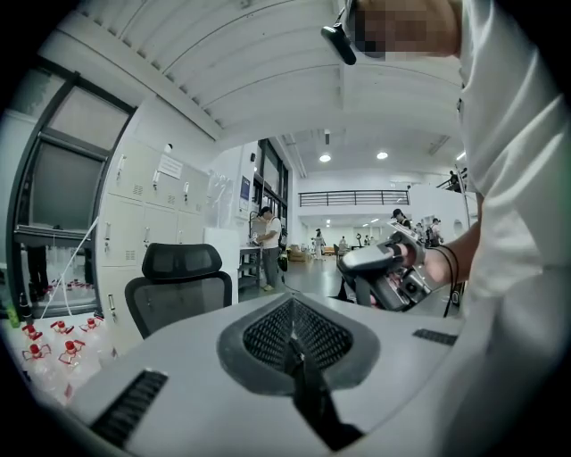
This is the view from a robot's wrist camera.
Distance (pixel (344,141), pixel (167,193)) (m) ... 6.11
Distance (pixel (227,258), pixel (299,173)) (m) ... 5.83
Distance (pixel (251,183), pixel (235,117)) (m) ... 1.44
